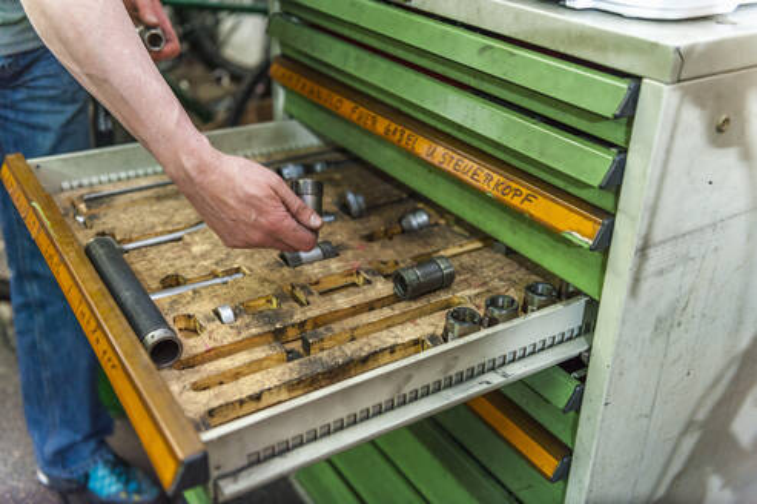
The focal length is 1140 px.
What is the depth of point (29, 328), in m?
1.71
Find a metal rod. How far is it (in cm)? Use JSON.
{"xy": [195, 286], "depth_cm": 130.8}
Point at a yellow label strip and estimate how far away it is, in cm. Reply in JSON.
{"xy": [449, 157], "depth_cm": 135.8}
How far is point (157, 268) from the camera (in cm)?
135.1
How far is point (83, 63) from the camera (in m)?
1.19
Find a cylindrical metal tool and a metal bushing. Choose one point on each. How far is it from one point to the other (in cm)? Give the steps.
Cylindrical metal tool: pixel (134, 301), depth ≈ 120.5 cm
Metal bushing: pixel (423, 277), depth ≈ 128.7 cm
Offset across the image ≈ 31.0 cm
Depth offset = 128.7 - 120.5 = 8.2 cm
Total distance = √(offset across the image² + depth offset²) = √(31.0² + 8.2²) = 32.1 cm
